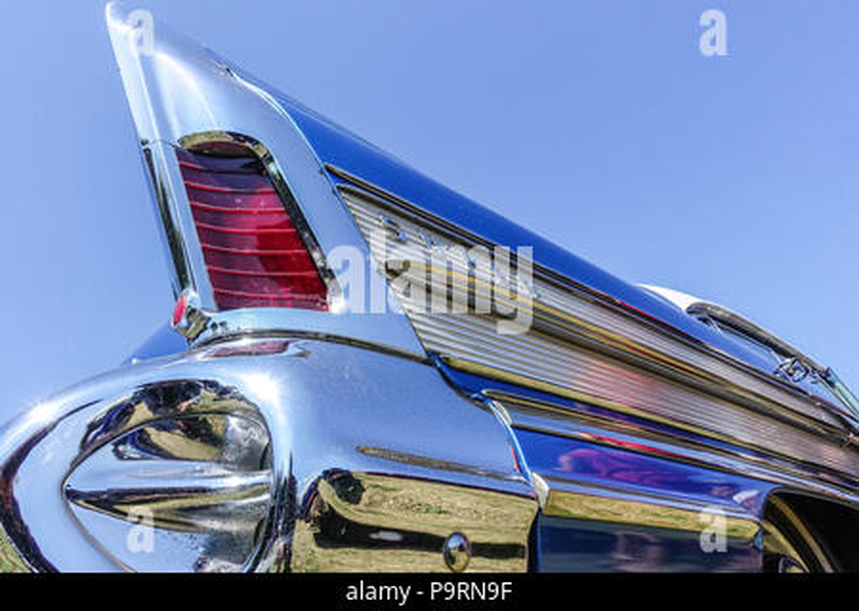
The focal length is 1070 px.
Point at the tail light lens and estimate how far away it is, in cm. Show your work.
Location: (249, 233)
Endpoints: (197, 151), (291, 306)
Span in the image = √((291 − 197)² + (306 − 151)²) = 181 px
Real span ≈ 19.0 cm
Distance = focal length × real span ÷ span in the image = 1070 × 19.0 ÷ 181 = 112.3 cm
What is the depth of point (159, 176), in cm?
113.5
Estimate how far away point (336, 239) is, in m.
1.115
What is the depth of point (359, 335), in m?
1.065
